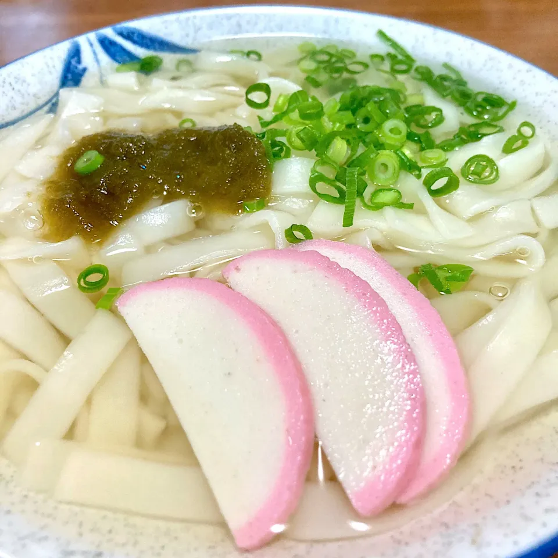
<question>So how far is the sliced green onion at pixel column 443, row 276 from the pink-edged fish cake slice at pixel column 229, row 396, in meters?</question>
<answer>0.060 m.</answer>
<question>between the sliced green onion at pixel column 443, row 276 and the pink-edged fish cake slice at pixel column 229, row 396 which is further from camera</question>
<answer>The sliced green onion.</answer>
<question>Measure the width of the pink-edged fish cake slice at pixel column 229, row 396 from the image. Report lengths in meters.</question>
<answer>0.026 m.</answer>
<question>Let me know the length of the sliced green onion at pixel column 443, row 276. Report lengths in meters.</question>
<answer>0.015 m.</answer>
